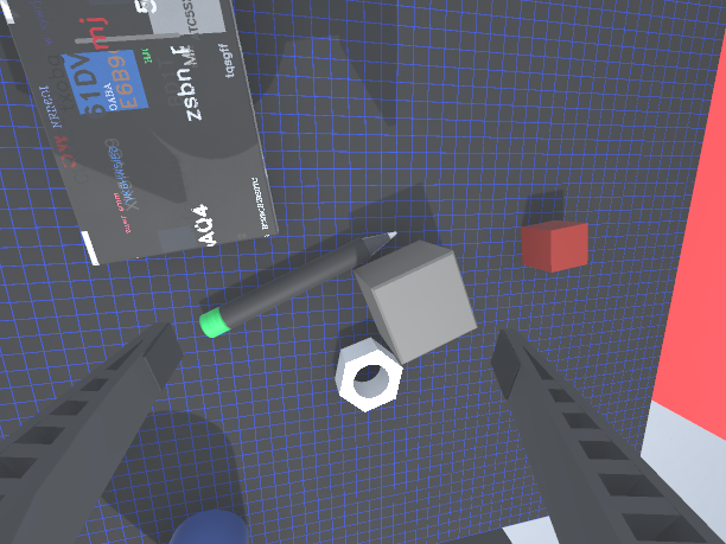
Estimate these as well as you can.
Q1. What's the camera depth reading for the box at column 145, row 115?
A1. 0.152 m

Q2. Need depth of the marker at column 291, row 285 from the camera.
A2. 0.197 m

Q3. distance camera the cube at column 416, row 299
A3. 0.180 m

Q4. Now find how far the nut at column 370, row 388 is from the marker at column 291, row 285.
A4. 0.093 m

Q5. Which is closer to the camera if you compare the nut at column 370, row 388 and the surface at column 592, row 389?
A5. the nut at column 370, row 388

